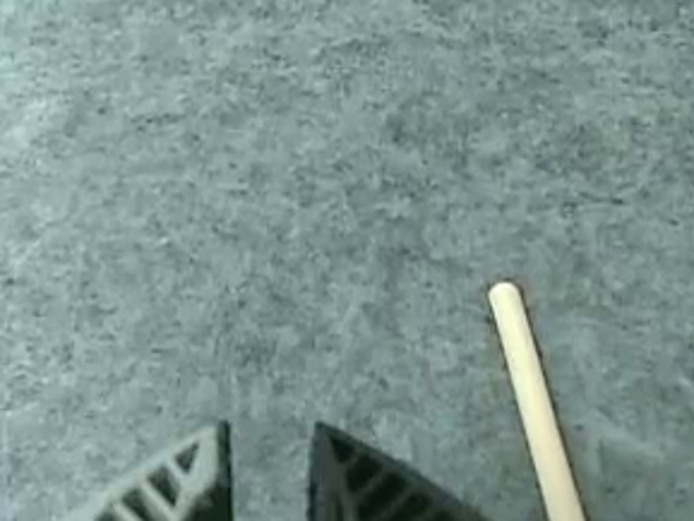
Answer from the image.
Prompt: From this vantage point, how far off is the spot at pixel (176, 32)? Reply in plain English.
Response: Around 247 millimetres.

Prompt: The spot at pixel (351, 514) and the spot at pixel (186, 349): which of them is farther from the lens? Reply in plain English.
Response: Probably the spot at pixel (186, 349).

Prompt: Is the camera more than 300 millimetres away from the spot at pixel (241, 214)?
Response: No

